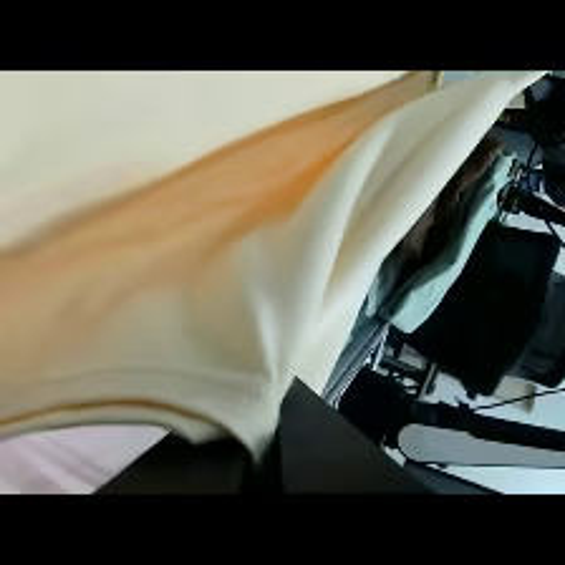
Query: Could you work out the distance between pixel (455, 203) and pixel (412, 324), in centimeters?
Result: 22.6 cm
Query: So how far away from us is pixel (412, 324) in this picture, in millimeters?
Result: 1029 mm
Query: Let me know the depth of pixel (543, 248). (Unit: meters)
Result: 1.632 m
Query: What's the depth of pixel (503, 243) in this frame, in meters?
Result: 1.676 m
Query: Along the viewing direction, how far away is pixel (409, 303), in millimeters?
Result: 968 mm
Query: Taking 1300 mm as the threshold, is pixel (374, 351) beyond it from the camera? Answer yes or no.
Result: no
